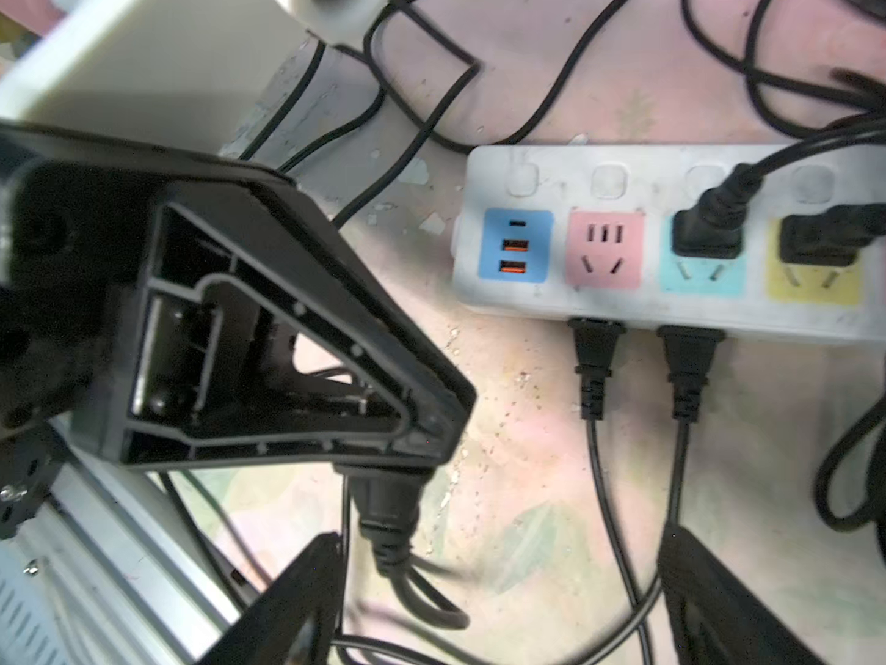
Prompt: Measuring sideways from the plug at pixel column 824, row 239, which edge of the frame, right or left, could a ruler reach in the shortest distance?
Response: right

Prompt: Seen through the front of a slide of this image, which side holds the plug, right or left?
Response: right

